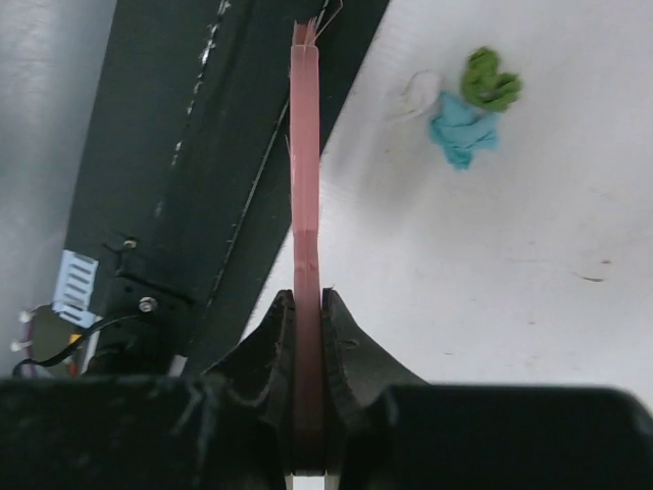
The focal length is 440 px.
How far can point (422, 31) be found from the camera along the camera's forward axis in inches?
11.13

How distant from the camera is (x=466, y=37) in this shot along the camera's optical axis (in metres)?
0.283

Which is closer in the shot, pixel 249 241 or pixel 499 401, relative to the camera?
pixel 499 401

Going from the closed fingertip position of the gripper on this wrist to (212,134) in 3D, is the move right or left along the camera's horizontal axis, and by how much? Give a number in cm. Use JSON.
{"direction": "left", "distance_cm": 7.6}

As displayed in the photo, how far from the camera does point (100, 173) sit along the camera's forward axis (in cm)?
33.0

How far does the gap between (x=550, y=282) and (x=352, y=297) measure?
0.507 feet

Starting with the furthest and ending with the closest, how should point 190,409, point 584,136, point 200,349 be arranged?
point 200,349 → point 584,136 → point 190,409

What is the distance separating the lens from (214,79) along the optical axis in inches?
11.85

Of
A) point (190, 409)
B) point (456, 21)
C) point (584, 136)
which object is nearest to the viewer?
point (190, 409)

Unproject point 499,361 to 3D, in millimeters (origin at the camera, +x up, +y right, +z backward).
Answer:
(-99, 146, -375)

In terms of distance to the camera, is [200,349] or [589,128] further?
[200,349]

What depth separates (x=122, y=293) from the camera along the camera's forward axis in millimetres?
372

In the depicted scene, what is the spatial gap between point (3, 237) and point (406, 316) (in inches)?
13.51

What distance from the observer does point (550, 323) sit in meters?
0.358

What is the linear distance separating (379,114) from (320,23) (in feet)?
0.230

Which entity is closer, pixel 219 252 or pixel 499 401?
pixel 499 401

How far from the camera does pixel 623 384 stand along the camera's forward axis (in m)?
0.377

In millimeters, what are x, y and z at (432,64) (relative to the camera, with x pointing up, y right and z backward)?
(118, 69, -290)

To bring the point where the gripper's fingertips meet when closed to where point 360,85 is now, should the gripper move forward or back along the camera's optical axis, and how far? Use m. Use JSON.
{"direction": "forward", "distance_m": 0.148}

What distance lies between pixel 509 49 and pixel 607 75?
0.216 feet

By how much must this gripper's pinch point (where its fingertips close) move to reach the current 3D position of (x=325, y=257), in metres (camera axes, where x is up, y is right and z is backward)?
(0.008, 0.006, -0.198)

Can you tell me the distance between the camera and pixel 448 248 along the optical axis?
0.338 meters

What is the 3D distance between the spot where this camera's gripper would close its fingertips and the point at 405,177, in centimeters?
19.3

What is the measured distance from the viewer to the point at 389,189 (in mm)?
323

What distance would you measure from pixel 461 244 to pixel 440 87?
11.6 cm

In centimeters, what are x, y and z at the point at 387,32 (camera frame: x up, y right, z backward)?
(13.8, 3.9, -28.4)

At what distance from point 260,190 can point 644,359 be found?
343 mm
